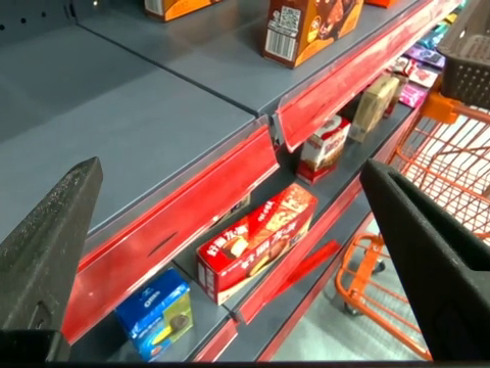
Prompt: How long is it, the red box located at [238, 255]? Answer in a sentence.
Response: Measured end to end, the red box located at [238, 255] is approximately 256 mm.

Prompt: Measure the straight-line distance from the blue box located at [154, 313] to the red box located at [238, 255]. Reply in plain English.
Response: Straight-line distance, the blue box located at [154, 313] to the red box located at [238, 255]: 163 mm.

